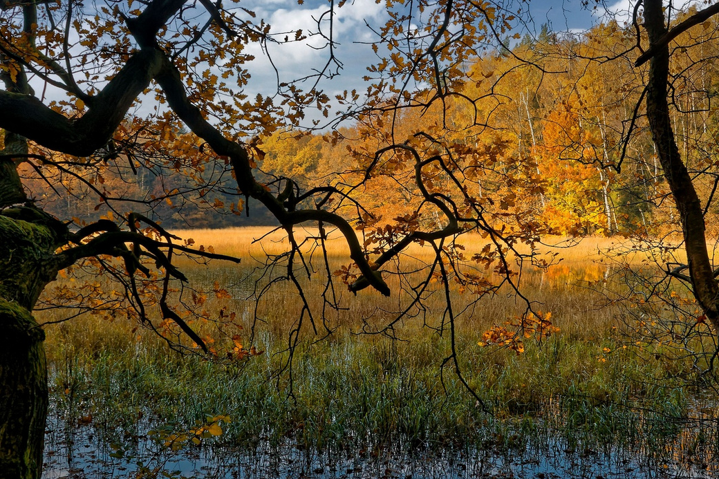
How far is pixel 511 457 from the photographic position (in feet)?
20.2

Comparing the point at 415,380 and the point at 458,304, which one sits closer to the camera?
the point at 415,380

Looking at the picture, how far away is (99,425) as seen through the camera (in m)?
7.26

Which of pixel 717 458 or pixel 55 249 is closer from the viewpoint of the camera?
pixel 55 249

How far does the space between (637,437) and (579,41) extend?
14.7 ft

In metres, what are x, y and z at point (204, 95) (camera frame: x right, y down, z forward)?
(-1.29, -1.21, 4.99)

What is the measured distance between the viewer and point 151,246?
173 inches

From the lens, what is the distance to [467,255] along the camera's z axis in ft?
74.9

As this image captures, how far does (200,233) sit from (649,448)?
118ft

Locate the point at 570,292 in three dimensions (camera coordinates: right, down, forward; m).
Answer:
(5.40, 1.37, 14.17)

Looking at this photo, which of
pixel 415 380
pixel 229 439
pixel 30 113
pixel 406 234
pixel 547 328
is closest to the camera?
pixel 30 113

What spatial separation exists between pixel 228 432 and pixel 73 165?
3.43 m

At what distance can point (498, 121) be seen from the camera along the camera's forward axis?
26.5 metres

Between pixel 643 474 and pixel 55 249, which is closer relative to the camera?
pixel 55 249

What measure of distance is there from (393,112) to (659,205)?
87.9 inches

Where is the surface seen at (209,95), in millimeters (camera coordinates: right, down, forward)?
(-1250, -1207, 4991)

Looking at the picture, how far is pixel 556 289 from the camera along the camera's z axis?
15051 millimetres

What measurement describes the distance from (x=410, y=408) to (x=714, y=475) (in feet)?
11.1

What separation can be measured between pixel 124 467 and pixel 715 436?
6.48 meters

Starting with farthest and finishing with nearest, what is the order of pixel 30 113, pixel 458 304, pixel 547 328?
pixel 458 304 → pixel 547 328 → pixel 30 113

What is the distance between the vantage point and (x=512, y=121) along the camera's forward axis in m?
29.3

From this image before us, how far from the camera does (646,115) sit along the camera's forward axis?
3936mm

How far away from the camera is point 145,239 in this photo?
14.3 ft
